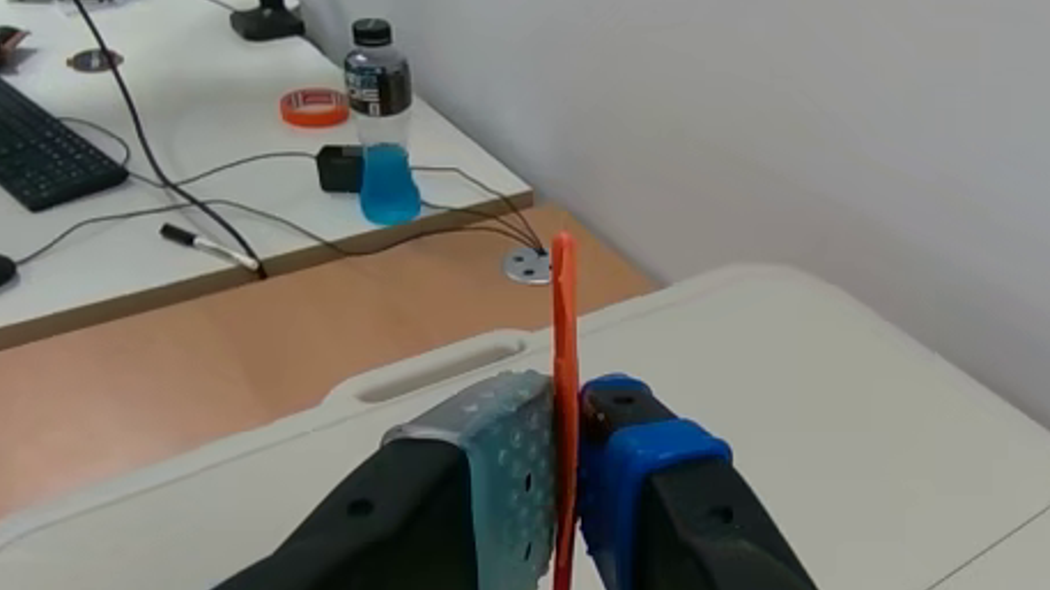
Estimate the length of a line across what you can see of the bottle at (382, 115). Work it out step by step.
Actual size ≈ 22.1 cm
Edge pixels: (370, 18), (396, 223)
Apparent size = √((396 − 370)² + (223 − 18)²) = 207 px
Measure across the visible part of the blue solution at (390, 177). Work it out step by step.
Actual size ≈ 8.7 cm
Edge pixels: (390, 145), (390, 223)
Apparent size = 223 − 145 = 78 px
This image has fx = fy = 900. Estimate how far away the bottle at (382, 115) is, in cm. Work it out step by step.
Depth = focal length × actual size ÷ apparent size = 900 × 22.1 ÷ 207 = 96.1 cm
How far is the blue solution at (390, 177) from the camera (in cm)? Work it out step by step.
Depth = focal length × actual size ÷ apparent size = 900 × 8.7 ÷ 78 = 100.4 cm
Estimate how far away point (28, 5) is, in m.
1.427
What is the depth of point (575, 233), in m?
1.058
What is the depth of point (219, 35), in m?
1.401
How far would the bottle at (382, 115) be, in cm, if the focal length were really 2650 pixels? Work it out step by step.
Depth = focal length × actual size ÷ apparent size = 2650 × 22.1 ÷ 207 = 282.9 cm
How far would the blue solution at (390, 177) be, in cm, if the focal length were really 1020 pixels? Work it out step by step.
Depth = focal length × actual size ÷ apparent size = 1020 × 8.7 ÷ 78 = 113.8 cm
